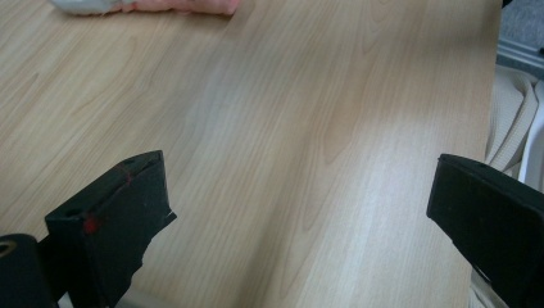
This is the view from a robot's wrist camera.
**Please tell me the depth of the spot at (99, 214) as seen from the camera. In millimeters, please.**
60

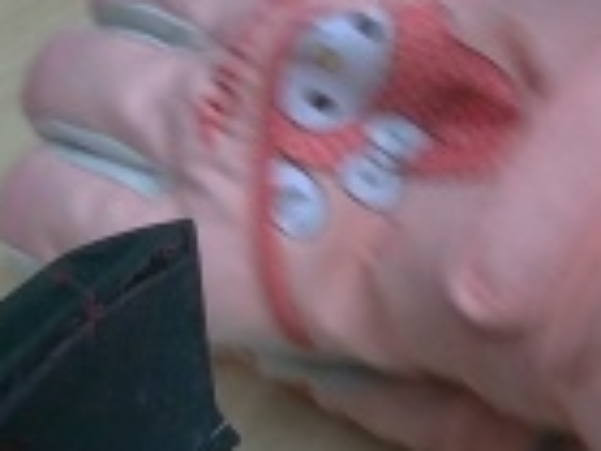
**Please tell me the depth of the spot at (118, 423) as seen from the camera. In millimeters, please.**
82

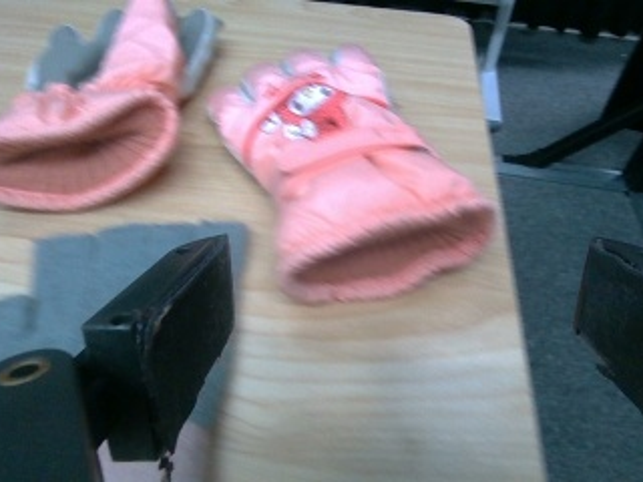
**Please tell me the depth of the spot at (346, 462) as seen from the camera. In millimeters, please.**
153

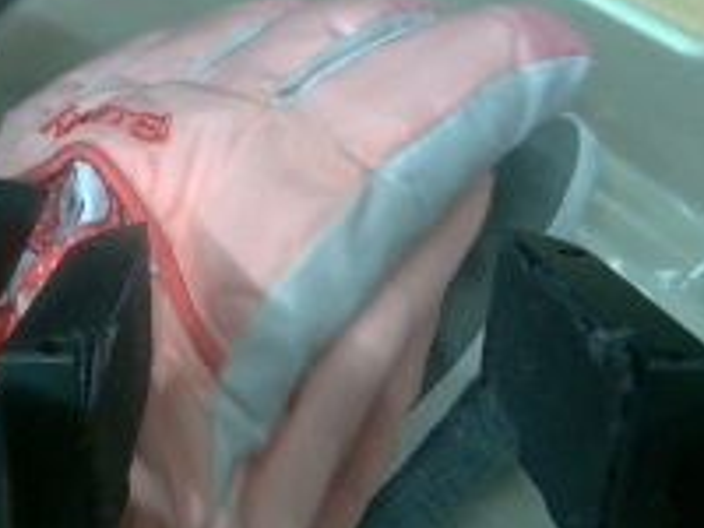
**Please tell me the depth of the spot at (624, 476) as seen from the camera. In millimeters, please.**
77

